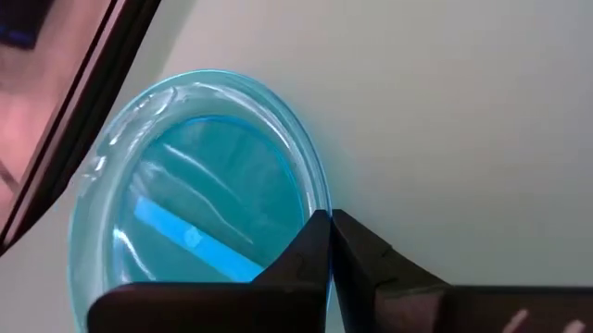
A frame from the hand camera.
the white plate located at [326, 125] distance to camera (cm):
No white plate visible.
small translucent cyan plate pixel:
[200, 193]
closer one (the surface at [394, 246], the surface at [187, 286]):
surface at [187, 286]
